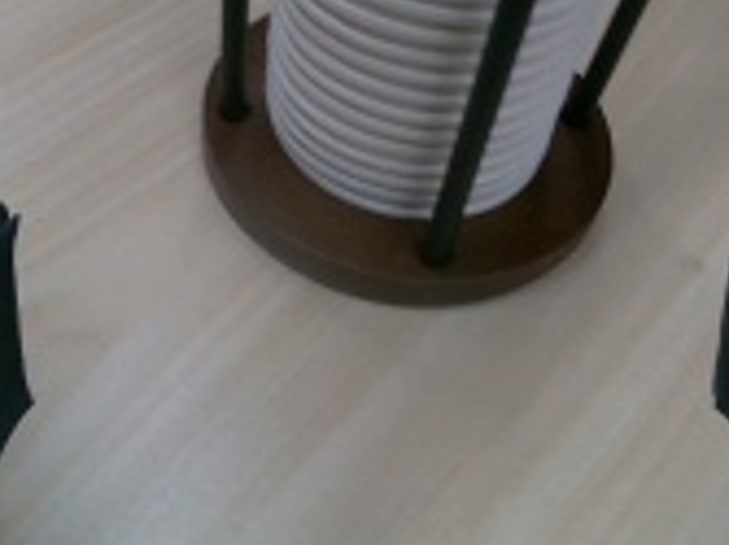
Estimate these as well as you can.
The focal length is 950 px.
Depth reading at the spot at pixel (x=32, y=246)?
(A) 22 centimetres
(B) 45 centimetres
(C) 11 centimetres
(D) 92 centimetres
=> A
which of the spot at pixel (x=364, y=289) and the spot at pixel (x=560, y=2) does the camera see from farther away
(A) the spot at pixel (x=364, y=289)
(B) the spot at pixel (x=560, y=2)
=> A
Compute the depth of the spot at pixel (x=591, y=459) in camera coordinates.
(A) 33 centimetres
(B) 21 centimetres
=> B
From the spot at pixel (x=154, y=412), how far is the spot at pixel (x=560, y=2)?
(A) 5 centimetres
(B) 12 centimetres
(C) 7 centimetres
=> B
